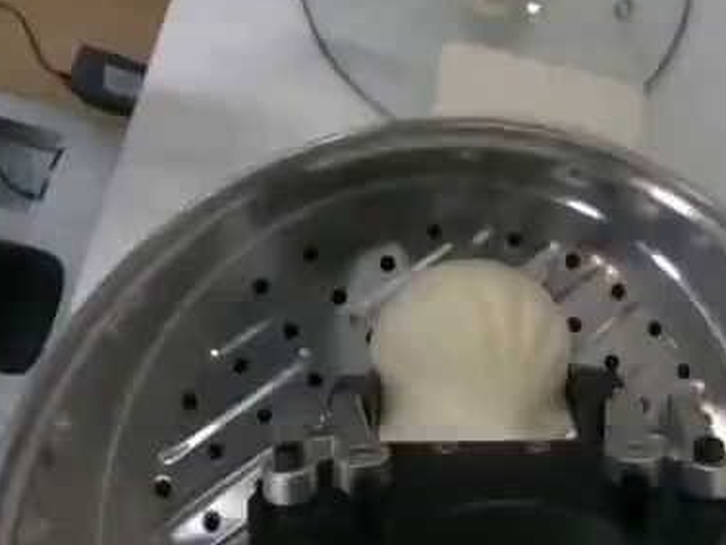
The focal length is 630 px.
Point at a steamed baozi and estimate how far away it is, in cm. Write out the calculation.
Location: (466, 352)
Edges: (371, 352), (570, 348)
Apparent span = √((570 − 371)² + (352 − 348)²) = 199 px
True span ≈ 6.2 cm
Distance = focal length × true span ÷ apparent span = 630 × 6.2 ÷ 199 = 19.6 cm
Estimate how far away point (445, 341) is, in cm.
18.6
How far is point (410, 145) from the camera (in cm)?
20.6
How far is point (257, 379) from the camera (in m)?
0.261
